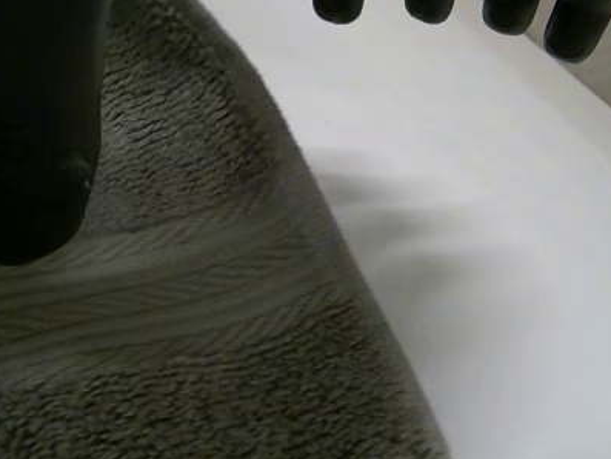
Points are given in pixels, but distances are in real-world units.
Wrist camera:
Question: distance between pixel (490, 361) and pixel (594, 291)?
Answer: It comes to 98 mm.

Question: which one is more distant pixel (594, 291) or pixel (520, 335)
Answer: Pixel (594, 291) sits farther back.

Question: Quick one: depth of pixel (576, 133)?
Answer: Depth: 451 mm.

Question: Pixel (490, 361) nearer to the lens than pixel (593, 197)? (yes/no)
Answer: Yes

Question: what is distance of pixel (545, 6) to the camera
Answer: The camera is 635 mm from pixel (545, 6).

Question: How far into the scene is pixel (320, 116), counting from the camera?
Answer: About 285 mm from the camera.

